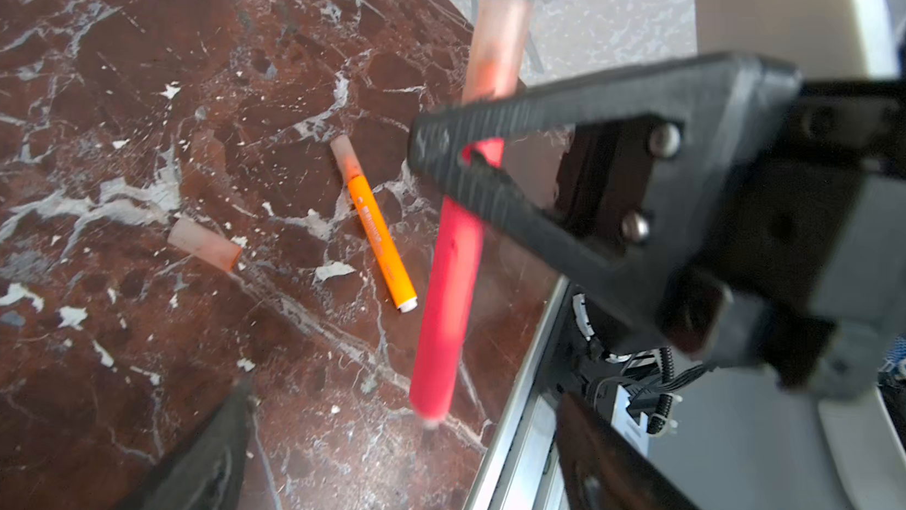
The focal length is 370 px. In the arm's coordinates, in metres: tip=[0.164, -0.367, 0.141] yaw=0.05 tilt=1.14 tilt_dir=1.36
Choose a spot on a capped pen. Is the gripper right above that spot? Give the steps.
Capped pen: at (379, 241)
Going straight down, the gripper lands at: (275, 448)
Offset right in the picture ~ 0.047 m
Offset up in the picture ~ 0.119 m
Picture right, in the arm's axes = (cos(yaw), sin(yaw)) = (cos(0.05), sin(0.05)) = (0.999, 0.050)
Picture up, in the arm's axes = (-sin(yaw), cos(yaw)) = (-0.050, 0.999)
Move = offset right * picture right + offset up * picture up = 0.047 * (0.999, 0.050) + 0.119 * (-0.050, 0.999) = (0.041, 0.121) m
Goal = tip + move = (0.164, -0.367) + (0.041, 0.121) = (0.205, -0.246) m
Distance to move = sqrt(0.041**2 + 0.121**2) = 0.128 m
Lined up (within 0.02 m)? 0.128 >= 0.02, so no
